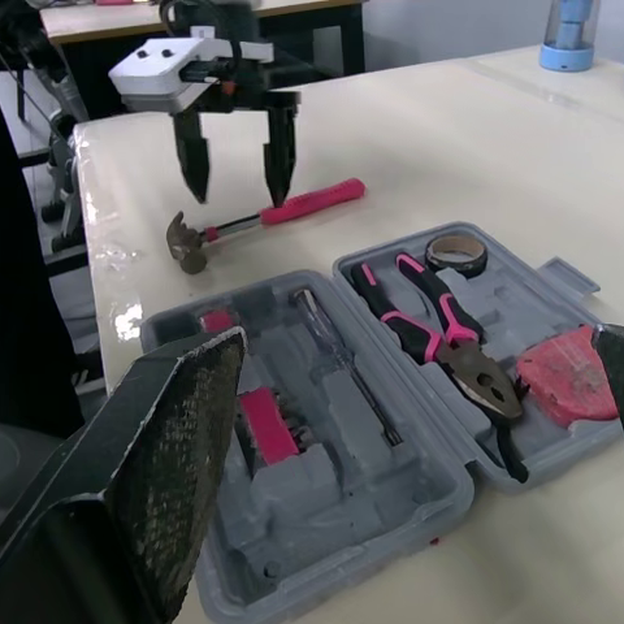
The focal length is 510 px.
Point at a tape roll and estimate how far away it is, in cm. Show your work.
Position in the image: (458, 252)
Endpoints: (425, 256), (486, 256)
Apparent span = 486 − 425 = 61 px
Actual span ≈ 4.2 cm
Distance from the camera = focal length × actual span / apparent span = 510 × 4.2 / 61 = 35.1 cm
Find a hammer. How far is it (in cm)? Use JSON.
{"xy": [183, 239], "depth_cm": 39.1}
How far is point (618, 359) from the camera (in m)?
0.093
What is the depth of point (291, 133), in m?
0.372
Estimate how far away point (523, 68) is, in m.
0.758
